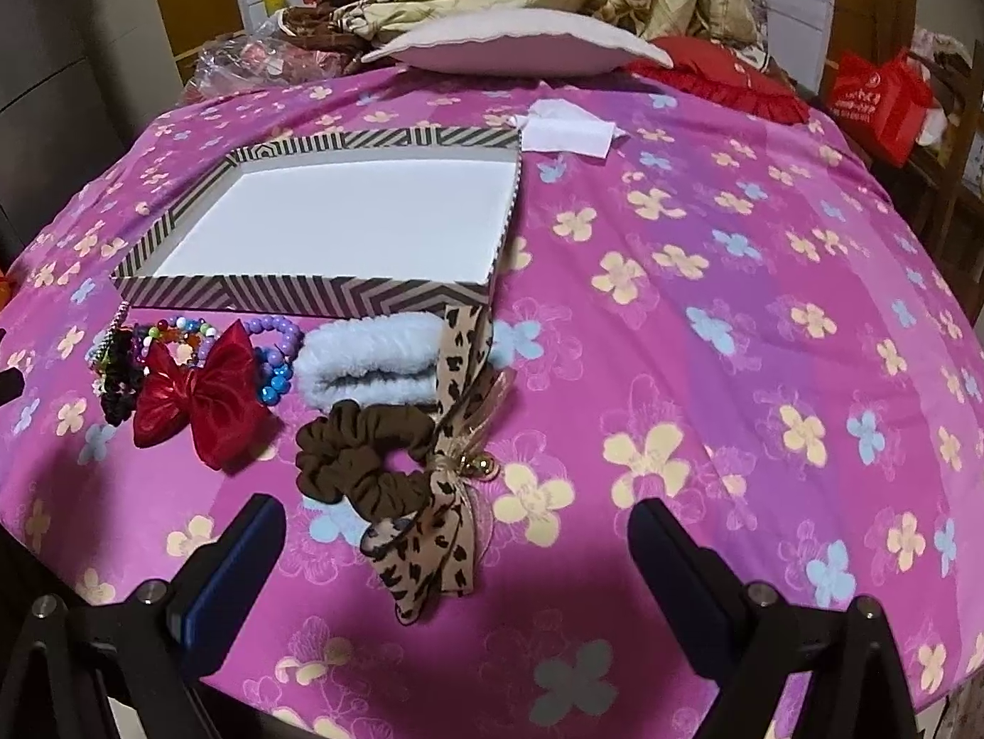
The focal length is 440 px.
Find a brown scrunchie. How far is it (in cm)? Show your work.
Position in the image: (344, 447)
Opposite edges: (360, 515), (367, 406)
Size in pixels = √((367 − 360)² + (515 − 406)²) = 109 px
Actual size ≈ 4.9 cm
Depth = focal length × actual size ÷ size in pixels = 440 × 4.9 ÷ 109 = 19.8 cm
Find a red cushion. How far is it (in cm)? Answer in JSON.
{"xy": [707, 72], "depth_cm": 49.9}
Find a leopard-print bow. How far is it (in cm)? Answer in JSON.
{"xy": [419, 550], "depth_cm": 14.5}
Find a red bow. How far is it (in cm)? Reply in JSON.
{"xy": [214, 395], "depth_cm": 21.9}
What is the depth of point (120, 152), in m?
1.081
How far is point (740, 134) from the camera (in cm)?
42.1
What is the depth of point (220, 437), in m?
0.203
